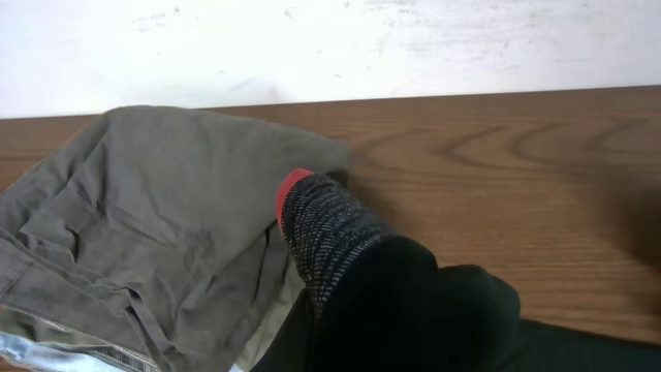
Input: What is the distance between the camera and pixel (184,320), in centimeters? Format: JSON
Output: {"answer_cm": 23.3}
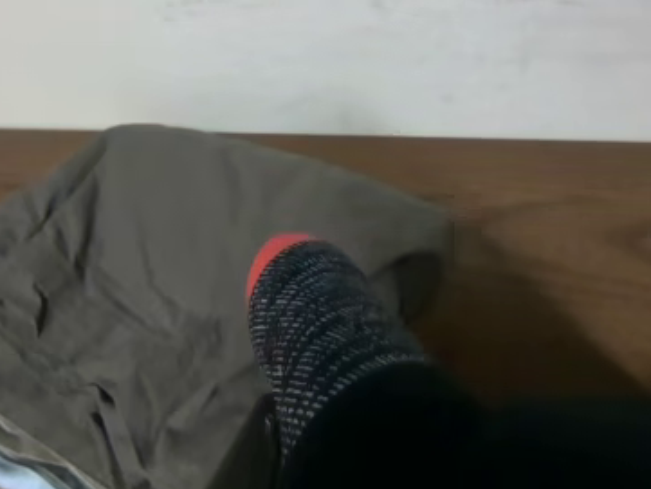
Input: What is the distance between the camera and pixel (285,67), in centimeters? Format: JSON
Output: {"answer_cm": 48.5}
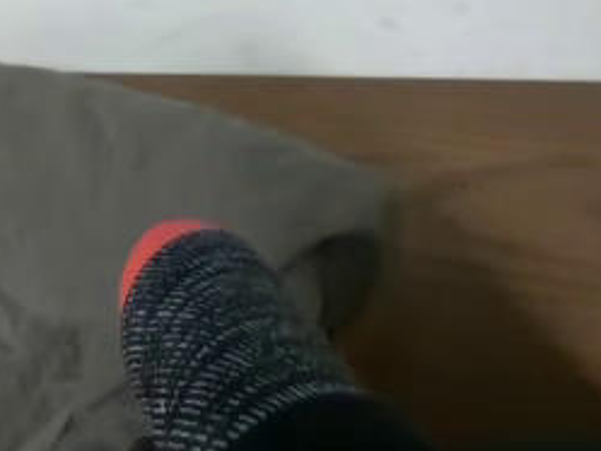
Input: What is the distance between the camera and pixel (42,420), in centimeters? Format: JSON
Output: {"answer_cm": 28.7}
